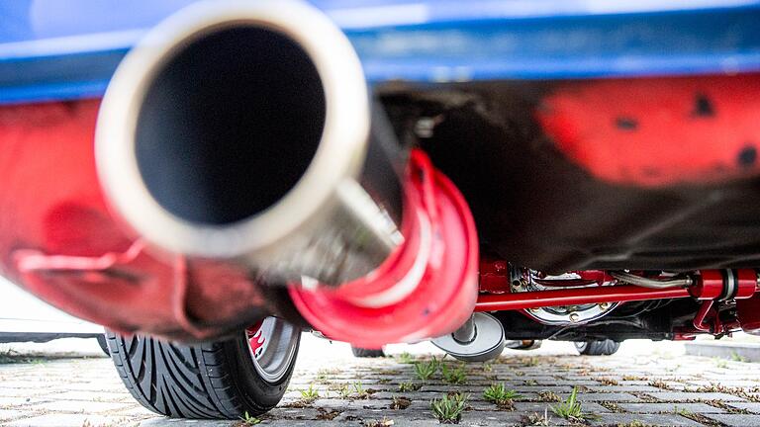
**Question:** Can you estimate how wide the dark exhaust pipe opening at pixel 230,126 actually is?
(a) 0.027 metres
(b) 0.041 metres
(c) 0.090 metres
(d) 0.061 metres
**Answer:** (c)

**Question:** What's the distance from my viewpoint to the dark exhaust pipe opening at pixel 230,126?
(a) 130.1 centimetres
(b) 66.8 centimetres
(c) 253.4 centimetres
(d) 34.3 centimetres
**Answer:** (d)

